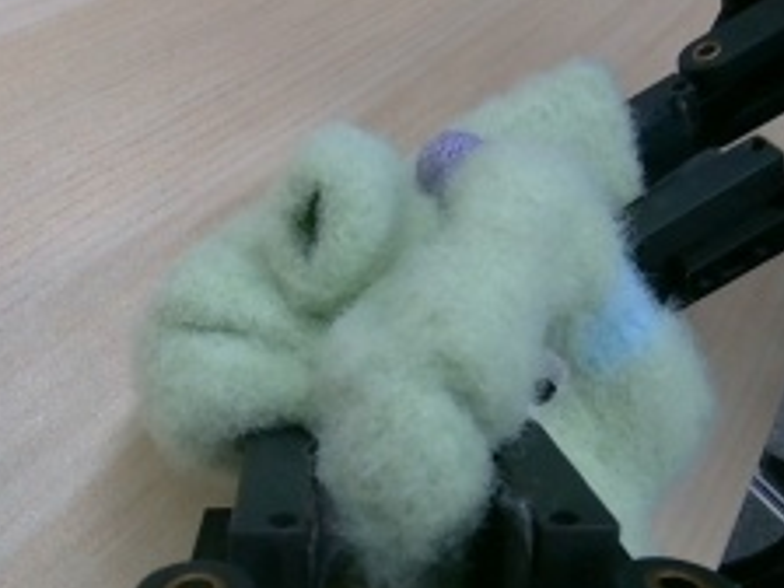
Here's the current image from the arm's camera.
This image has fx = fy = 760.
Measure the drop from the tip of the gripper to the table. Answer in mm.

Roughly 29 millimeters

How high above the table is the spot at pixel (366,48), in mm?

Roughly 0 millimeters

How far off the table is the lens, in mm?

Roughly 119 millimeters

